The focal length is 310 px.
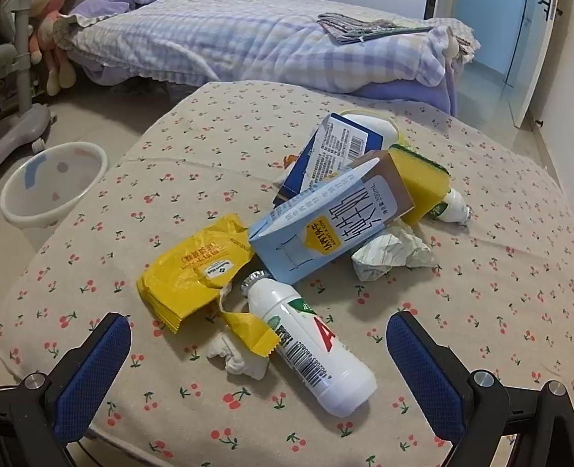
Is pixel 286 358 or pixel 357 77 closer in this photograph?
pixel 286 358

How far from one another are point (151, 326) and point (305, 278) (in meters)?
0.128

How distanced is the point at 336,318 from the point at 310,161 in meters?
0.137

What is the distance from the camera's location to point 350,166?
0.217 metres

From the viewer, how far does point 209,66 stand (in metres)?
0.683

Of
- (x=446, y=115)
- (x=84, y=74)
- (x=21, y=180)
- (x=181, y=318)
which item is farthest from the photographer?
(x=84, y=74)

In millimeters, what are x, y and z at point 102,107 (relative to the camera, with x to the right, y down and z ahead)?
(-853, -592, 1160)

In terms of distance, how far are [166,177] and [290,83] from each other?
36.4 cm

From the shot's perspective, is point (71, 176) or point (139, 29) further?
point (139, 29)

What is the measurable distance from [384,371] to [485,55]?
4201 millimetres

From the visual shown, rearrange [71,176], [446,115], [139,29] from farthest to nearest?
[139,29]
[446,115]
[71,176]

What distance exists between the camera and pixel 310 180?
249 millimetres

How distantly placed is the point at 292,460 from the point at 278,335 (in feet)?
0.276

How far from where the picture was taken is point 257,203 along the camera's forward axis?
31.1 centimetres

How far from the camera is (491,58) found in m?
2.715

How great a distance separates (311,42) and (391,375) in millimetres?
596

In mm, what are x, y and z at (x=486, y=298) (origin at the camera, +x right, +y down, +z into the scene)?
(201, 64, 256)

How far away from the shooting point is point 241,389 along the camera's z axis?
0.184m

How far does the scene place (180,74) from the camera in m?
0.773

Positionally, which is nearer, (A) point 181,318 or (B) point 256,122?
(A) point 181,318

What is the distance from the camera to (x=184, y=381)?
18.2 centimetres

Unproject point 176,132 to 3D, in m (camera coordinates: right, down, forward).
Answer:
(-0.163, -0.150, 0.417)

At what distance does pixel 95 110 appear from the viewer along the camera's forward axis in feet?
3.740
